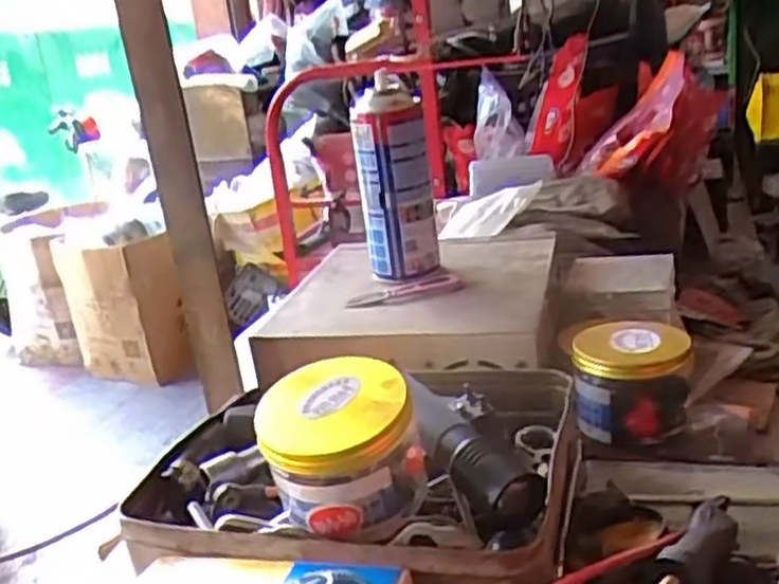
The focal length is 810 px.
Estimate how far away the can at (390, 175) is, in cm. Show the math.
Edges: (379, 72), (408, 279)
True size: about 18.8 cm
Size in the image = sqrt((408 - 379)^2 + (279 - 72)^2) = 209 px
Distance from the camera = focal length * true size / size in the image = 810 * 18.8 / 209 = 72.9 cm
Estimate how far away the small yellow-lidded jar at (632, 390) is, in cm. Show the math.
Edges: (632, 320), (632, 445)
True size: about 9.0 cm
Size in the image = 445 - 320 = 125 px
Distance from the camera = focal length * true size / size in the image = 810 * 9.0 / 125 = 58.3 cm
